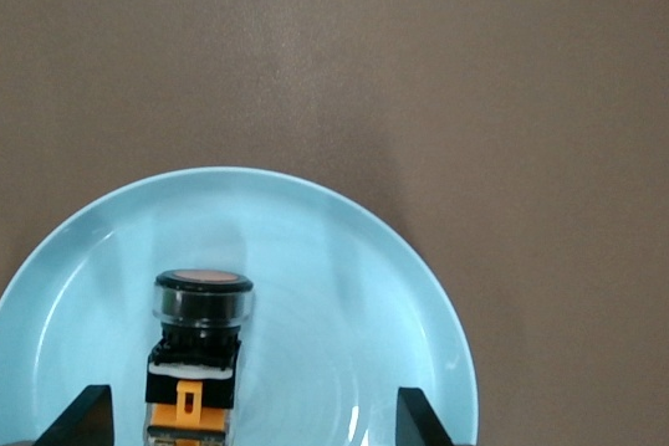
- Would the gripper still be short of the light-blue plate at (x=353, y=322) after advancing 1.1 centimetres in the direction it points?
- yes
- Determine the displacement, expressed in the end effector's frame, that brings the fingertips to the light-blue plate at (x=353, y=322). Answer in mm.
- right by 37 millimetres / up by 24 millimetres / forward by 28 millimetres
